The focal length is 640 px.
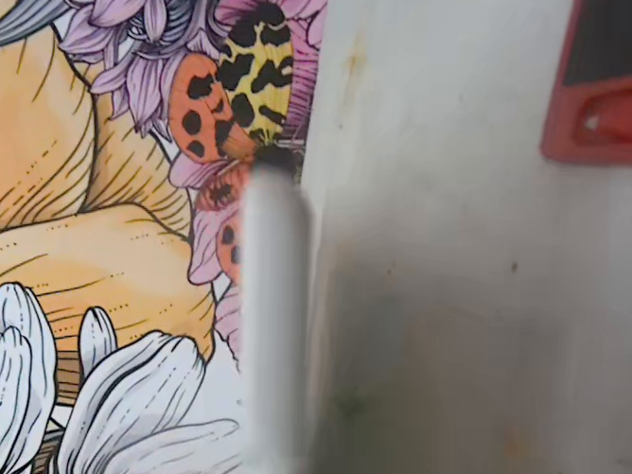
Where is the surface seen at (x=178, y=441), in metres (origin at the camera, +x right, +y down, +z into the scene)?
(-0.091, 0.125, 0.394)

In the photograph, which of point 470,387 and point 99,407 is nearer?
point 470,387

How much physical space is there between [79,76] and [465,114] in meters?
0.242

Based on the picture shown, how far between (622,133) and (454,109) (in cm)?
7.5

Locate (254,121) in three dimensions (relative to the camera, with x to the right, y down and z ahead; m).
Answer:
(-0.039, -0.060, 0.397)

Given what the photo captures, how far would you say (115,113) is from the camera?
37.4 cm

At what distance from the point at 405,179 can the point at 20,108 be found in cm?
23.3

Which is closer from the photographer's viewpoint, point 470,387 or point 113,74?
point 470,387

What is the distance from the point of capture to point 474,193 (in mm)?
196

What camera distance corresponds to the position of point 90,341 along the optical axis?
1.232ft

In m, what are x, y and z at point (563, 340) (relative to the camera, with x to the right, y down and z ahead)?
(0.056, 0.023, 0.149)

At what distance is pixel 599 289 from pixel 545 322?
16 mm

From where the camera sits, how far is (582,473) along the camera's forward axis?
134 millimetres

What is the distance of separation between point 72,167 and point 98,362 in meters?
0.108

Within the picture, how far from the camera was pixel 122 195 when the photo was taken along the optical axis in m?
0.377

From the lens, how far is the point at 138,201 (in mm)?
380

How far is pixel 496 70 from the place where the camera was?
0.653 ft

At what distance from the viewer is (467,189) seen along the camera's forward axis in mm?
200

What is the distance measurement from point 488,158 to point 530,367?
6.1 centimetres

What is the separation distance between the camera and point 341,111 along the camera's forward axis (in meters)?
0.316
